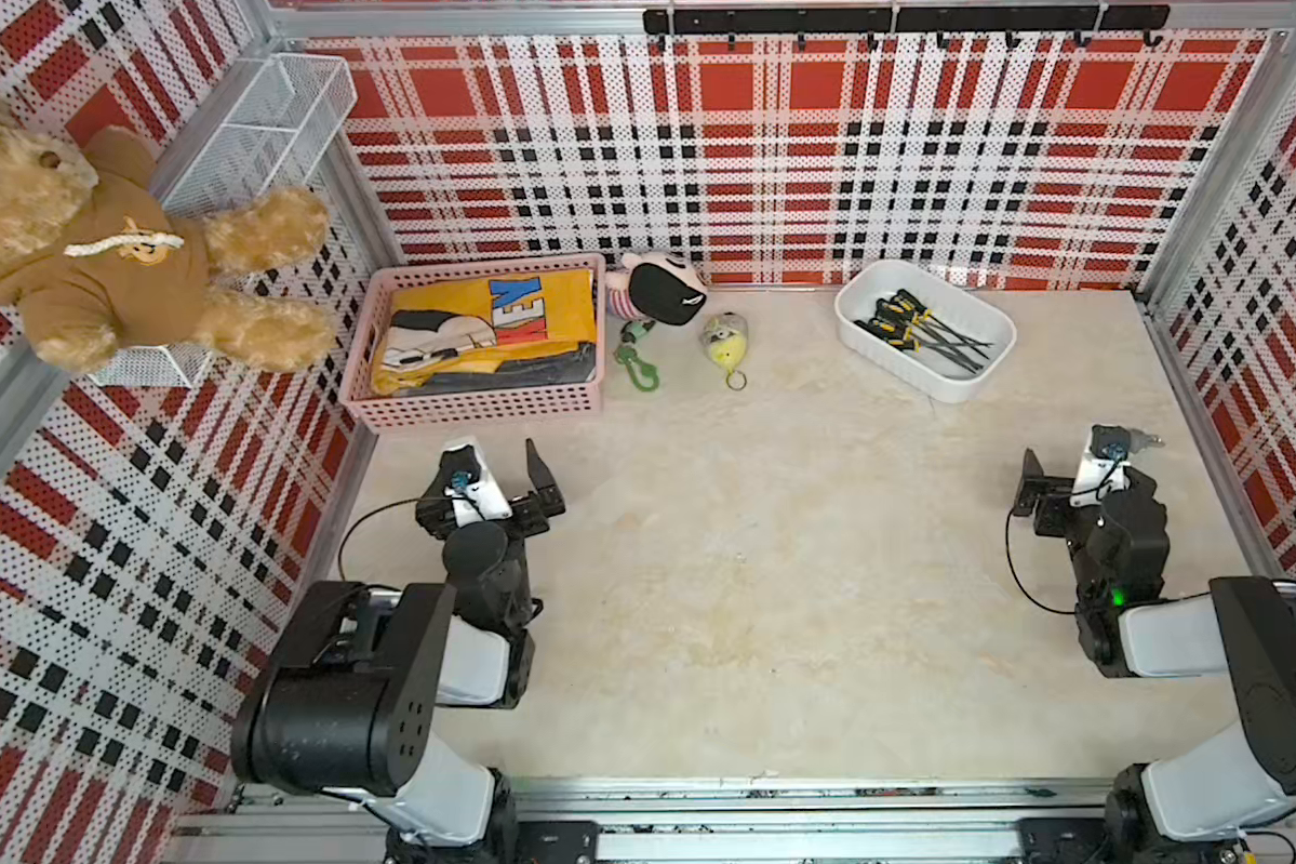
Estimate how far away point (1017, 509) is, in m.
0.891
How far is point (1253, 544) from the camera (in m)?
1.013
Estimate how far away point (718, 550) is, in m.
0.965
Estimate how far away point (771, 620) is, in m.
0.908
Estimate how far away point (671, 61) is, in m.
0.986
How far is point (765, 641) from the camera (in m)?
0.899
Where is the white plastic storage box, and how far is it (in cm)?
(945, 339), 117.9 cm
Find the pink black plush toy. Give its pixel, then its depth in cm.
(645, 287), 109.5 cm
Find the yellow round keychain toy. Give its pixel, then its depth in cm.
(724, 334), 112.5 cm
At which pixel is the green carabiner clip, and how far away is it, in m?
(646, 376), 1.136 m
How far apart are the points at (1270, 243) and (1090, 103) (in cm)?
29.2
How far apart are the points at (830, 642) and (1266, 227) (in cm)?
76.8
